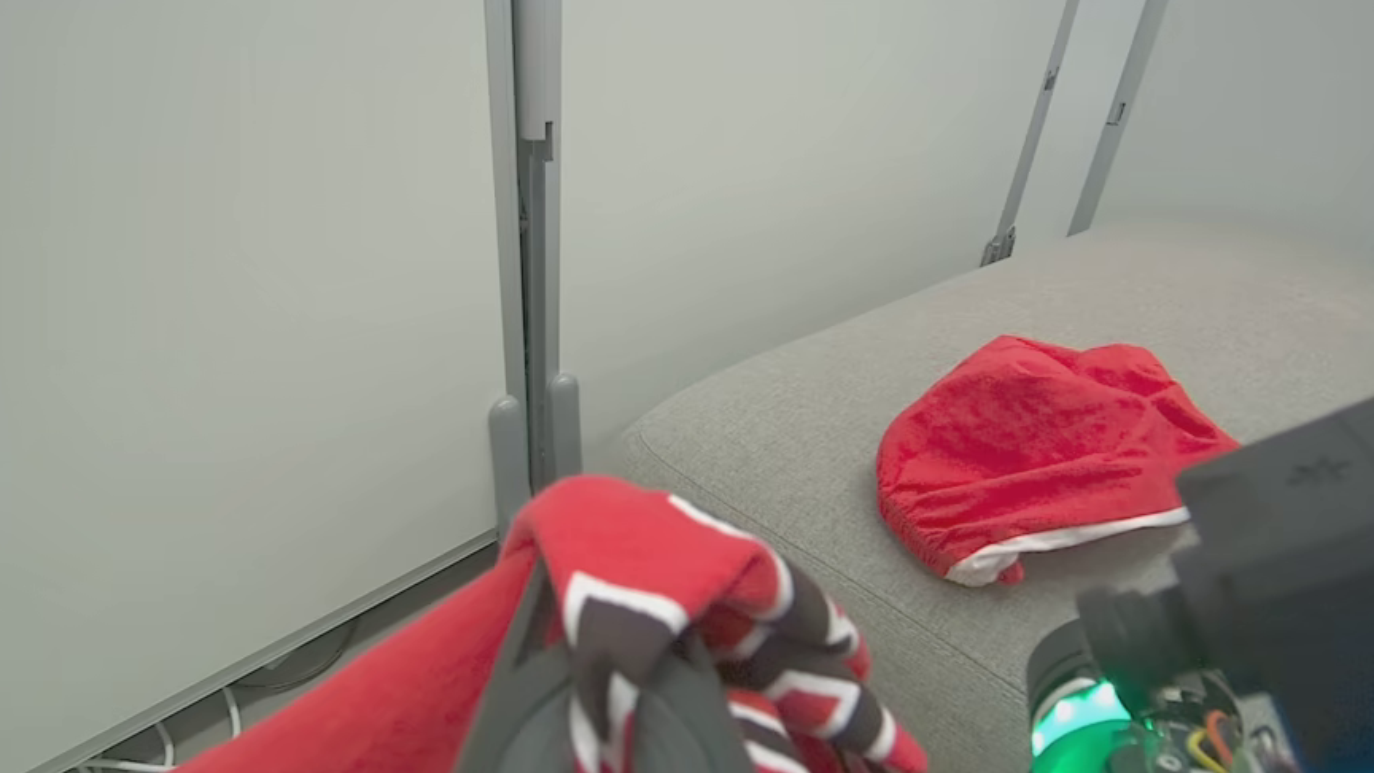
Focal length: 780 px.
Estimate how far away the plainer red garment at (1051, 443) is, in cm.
43.2
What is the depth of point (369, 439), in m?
0.71
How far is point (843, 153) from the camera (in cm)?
99.8
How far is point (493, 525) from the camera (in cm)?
87.7
